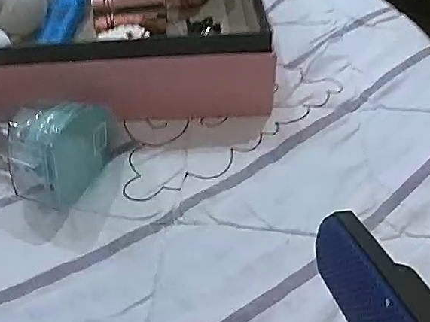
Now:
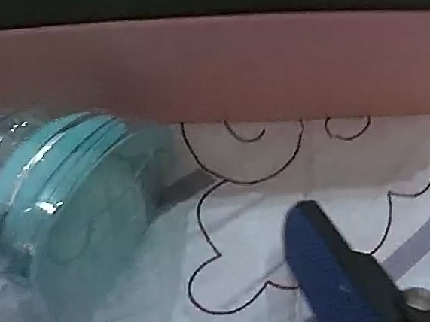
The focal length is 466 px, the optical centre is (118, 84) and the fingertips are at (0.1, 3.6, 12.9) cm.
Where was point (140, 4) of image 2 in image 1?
[104, 52]
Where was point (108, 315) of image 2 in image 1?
[81, 204]
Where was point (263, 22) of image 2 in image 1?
[159, 61]
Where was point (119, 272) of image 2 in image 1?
[86, 186]
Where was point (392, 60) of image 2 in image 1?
[229, 80]
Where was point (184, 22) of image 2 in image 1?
[125, 62]
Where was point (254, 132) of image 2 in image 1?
[162, 123]
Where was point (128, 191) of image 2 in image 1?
[93, 139]
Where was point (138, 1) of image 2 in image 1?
[103, 50]
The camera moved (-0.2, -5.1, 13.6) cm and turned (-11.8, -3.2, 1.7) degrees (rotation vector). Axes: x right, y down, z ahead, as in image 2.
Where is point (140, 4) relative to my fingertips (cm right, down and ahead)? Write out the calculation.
Match in image 1: (104, 52)
Lens distortion: small
Corrected for the turn = (104, 52) rotated by (11.8, 3.2, -1.7) degrees = (128, -47)
Shift in y = -47 − 4 = -51 px
Pixels from centre = -47 − 84 = -131 px
Depth = (focal length × move down − pixels from centre × move ahead) / shift = (466 × (-5.1) − (-131) × 13.6) / (-51) = (-2376.6 − (-1781.6)) / (-51) = -595 / (-51) = 11.7 cm
Right of the camera = (x − centre x) × depth / focal length = (140 − 118) × 11.7 / 466 = 0.6 cm
Down from the camera = (y − centre y) × depth / focal length = (4 − 84) × 11.7 / 466 = -2.0 cm
From the fingertips = (right, down, depth) − fingertips = (0.6, -2.0, 11.7) − (0.1, 3.6, 12.9) = (0.5, -5.6, -1.2) cm
Between the fingers? no
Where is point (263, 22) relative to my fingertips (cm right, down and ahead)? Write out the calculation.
Match in image 1: (159, 61)
Lens distortion: too large to triangulate
Estimated depth ≈ 11.4 cm
Right of the camera ≈ 3.7 cm
Down from the camera ≈ -1.6 cm
From the fingertips = (right, down, depth) − fingertips = (3.7, -1.6, 11.4) − (0.1, 3.6, 12.9) = (3.6, -5.2, -1.5) cm
Between the fingers? no
